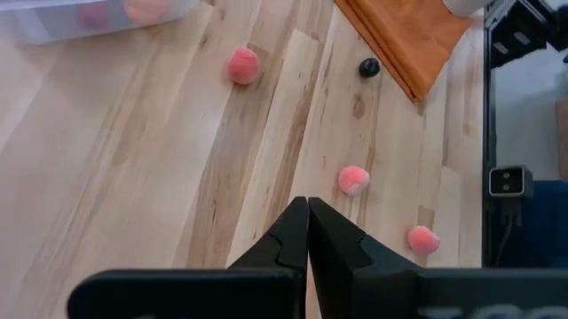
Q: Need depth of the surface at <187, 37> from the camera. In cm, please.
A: Roughly 27.4 cm.
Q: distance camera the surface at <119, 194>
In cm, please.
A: 22.5 cm.
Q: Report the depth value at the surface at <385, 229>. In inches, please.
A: Roughly 13.4 in.
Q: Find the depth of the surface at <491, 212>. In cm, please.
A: Estimated at 42.7 cm.
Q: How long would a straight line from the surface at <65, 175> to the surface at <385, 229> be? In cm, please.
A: My estimate is 31.8 cm.
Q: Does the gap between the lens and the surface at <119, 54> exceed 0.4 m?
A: No.
